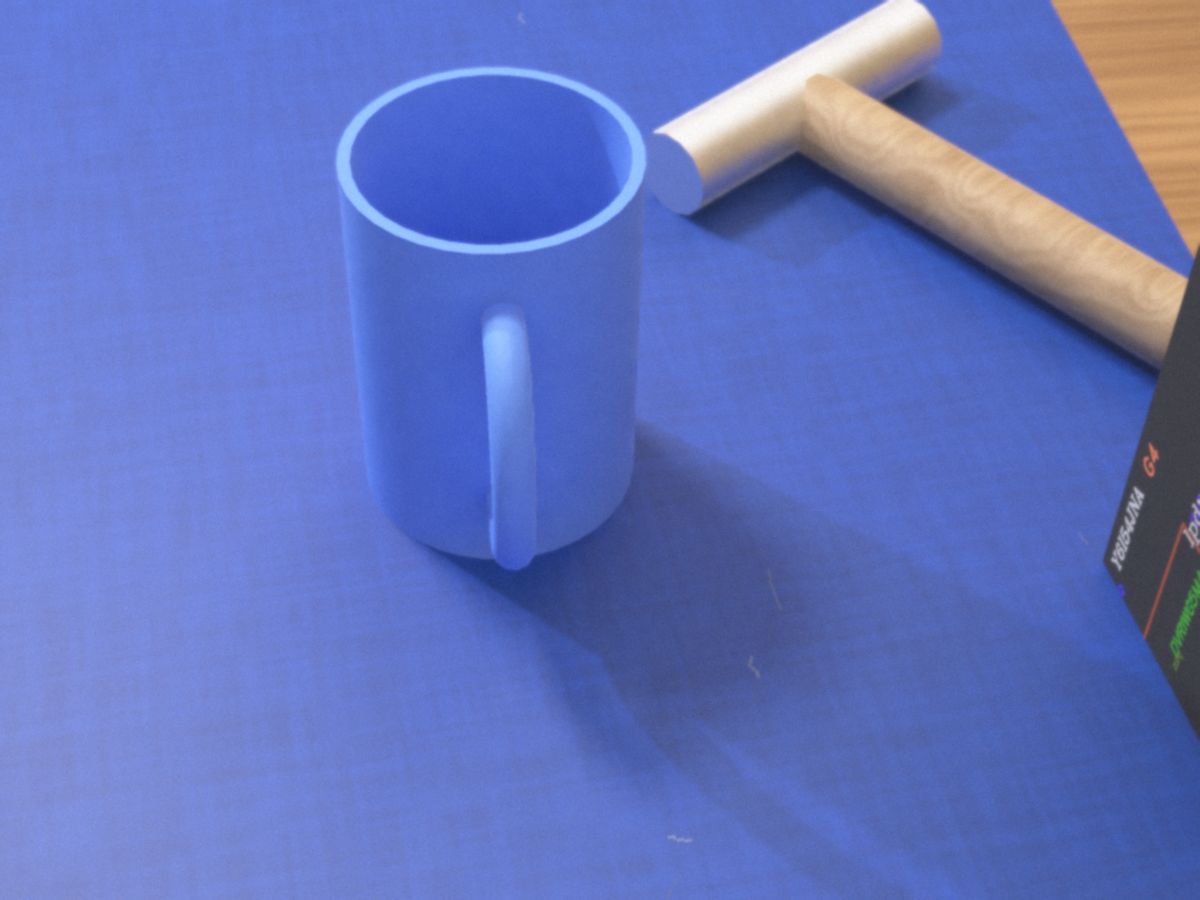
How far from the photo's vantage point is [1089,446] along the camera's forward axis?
517mm

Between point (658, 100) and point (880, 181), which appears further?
point (658, 100)

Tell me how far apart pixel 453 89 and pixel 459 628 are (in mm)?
130

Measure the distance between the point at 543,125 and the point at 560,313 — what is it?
62mm

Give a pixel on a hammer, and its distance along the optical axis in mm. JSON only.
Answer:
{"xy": [911, 174], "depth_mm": 566}

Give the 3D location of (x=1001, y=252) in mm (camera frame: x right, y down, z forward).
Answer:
(115, -56, 551)

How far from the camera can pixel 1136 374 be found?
0.537 meters

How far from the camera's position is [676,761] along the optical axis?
442mm

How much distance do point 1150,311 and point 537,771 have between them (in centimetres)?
21.5

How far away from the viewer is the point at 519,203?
0.489 m

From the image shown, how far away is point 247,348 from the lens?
53.8 centimetres

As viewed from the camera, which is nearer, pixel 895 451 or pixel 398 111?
pixel 398 111

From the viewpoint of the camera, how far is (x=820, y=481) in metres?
0.506

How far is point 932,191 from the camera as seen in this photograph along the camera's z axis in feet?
1.844

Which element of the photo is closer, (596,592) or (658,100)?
(596,592)

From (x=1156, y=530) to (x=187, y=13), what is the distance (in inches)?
14.89

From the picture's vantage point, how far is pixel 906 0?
2.039ft

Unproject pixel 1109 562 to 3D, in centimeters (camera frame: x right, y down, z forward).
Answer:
(12.8, 2.8, 48.3)
